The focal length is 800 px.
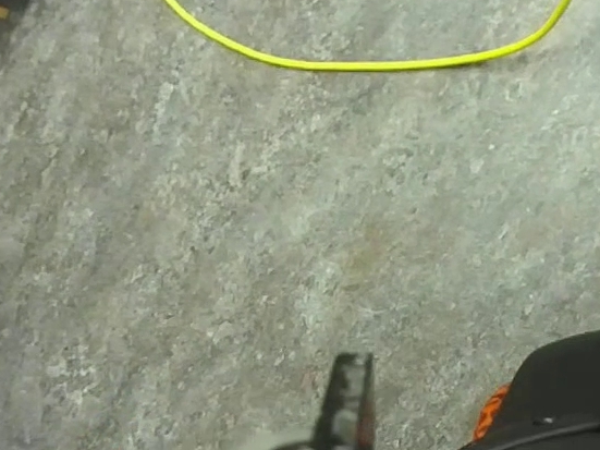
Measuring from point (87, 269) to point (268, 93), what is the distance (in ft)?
1.521

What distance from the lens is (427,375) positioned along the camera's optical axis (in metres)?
1.111

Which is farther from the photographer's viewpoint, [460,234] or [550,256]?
[460,234]

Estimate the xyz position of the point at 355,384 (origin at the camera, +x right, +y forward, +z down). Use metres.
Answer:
(0.010, 0.141, 0.028)

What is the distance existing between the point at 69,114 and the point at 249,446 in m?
0.659

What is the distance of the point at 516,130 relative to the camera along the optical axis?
3.455 ft

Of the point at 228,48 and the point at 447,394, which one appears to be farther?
the point at 228,48

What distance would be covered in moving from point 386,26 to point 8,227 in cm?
81.2

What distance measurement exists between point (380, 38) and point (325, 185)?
22.8cm

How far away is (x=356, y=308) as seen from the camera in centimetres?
117.4

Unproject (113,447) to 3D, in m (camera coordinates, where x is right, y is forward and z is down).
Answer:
(-0.314, 1.418, 0.382)

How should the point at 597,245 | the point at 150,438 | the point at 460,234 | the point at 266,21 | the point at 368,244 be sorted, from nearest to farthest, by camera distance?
the point at 597,245 < the point at 460,234 < the point at 368,244 < the point at 266,21 < the point at 150,438

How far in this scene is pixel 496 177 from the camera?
1.066 metres

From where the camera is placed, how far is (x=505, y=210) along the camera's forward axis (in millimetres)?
1056

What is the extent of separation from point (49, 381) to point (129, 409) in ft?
0.611

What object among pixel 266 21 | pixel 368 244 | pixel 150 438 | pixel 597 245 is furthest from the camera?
pixel 150 438

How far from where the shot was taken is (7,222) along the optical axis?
1.564 meters

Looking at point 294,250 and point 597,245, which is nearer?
point 597,245

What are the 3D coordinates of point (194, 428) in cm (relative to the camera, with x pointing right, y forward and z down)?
(-16.9, 132.8, 33.3)

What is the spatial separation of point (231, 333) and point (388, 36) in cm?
51.9

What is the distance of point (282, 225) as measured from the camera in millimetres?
1248

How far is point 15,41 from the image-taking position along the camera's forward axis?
155.9cm

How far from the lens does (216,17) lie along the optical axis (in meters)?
1.325
